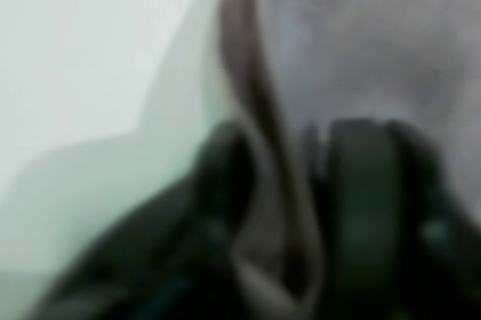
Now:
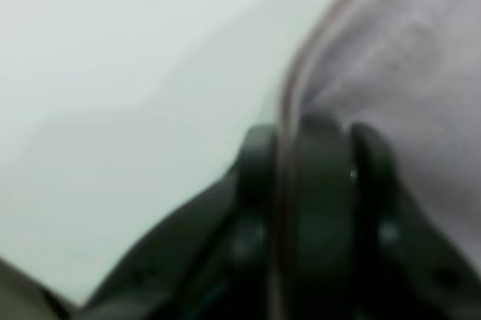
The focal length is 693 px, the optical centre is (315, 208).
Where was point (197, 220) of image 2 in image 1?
on the gripper
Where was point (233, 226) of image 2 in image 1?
on the gripper
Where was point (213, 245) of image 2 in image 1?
on the gripper
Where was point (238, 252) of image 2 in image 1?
on the gripper
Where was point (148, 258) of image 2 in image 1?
on the gripper
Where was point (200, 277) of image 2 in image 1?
on the gripper
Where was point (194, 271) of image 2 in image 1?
on the gripper
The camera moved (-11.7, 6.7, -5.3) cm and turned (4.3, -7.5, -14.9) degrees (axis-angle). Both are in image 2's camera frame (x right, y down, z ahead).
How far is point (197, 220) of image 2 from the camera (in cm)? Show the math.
In image 1: it moves with the camera, so can't triangulate
Depth ≈ 9.6 cm
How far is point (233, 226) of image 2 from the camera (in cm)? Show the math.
In image 1: it moves with the camera, so can't triangulate
Depth ≈ 9.6 cm
